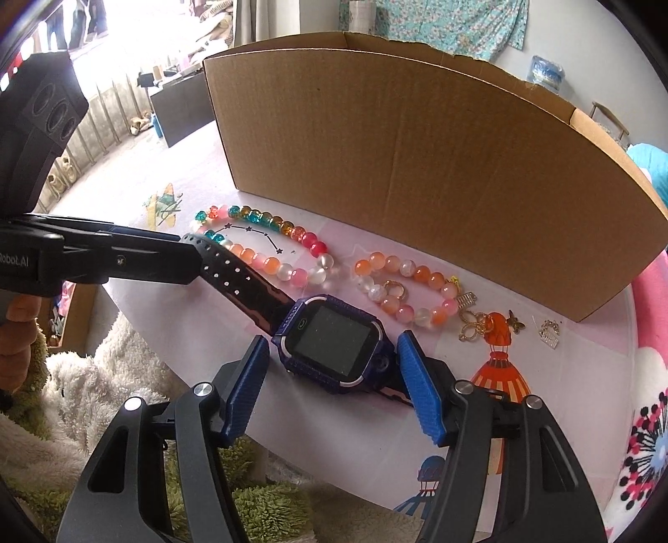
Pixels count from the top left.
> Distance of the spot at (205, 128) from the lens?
I'd say 11 inches.
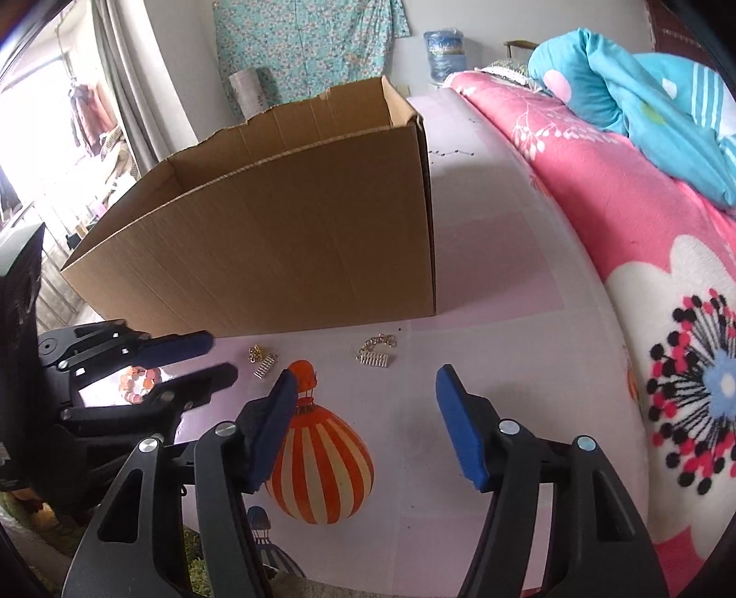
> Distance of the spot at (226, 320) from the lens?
I'd say 7 inches.
